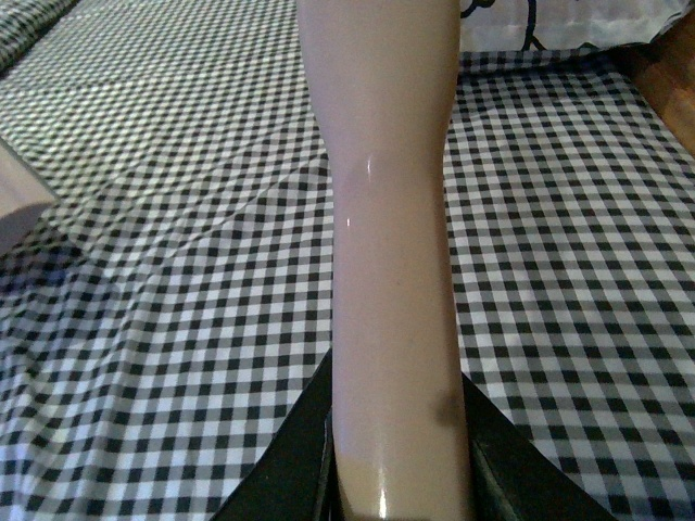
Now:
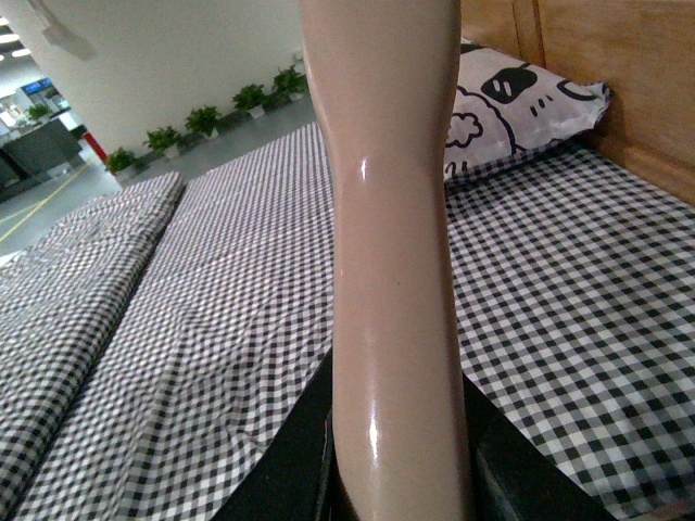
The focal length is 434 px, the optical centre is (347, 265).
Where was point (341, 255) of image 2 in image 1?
moved
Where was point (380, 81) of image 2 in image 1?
moved
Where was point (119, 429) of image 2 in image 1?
out of view
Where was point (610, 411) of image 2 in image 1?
hidden
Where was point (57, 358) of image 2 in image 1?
out of view
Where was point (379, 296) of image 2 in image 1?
moved
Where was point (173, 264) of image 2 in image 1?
[51, 73]
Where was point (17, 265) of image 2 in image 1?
out of view
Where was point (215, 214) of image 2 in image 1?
[126, 21]
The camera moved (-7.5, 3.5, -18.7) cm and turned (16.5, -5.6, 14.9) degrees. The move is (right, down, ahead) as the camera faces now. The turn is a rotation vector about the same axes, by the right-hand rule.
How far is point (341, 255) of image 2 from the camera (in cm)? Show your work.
Same point in image 1: it moved, so can't triangulate
Estimated depth ≈ 8.5 cm
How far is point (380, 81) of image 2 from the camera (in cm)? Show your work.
Same point in image 1: it moved, so can't triangulate
Estimated depth ≈ 9.3 cm
